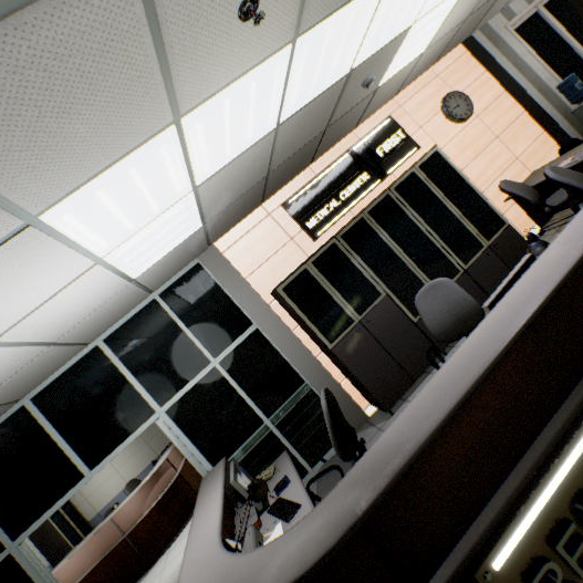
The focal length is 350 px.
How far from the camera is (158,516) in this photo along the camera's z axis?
23.0 ft

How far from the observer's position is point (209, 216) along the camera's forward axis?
3953 millimetres

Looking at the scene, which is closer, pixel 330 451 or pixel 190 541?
pixel 190 541

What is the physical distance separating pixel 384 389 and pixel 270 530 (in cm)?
230

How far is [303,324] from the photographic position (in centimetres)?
476

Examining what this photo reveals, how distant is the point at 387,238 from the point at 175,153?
3310 millimetres

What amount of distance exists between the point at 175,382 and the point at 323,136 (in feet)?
12.6

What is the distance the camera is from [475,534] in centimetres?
154

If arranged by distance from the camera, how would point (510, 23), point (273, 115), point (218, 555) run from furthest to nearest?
1. point (510, 23)
2. point (273, 115)
3. point (218, 555)

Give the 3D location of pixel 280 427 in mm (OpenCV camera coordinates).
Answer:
(-155, 1841, 4900)

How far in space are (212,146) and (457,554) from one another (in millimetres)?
2828

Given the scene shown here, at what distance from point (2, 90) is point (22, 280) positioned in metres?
1.45

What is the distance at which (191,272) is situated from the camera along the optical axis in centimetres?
499

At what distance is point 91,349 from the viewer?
4624 mm

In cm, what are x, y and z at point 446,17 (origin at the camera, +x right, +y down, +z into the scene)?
(198, -351, 440)

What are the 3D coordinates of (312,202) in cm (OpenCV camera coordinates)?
(32, -136, 534)

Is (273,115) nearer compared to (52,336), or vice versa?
(273,115)

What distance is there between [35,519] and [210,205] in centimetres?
428

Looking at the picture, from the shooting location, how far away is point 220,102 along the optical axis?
2288 mm

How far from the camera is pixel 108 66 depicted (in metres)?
1.47

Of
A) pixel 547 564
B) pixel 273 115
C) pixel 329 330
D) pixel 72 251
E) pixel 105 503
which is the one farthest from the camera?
pixel 105 503

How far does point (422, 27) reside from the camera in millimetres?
3989

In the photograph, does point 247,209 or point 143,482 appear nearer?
point 247,209
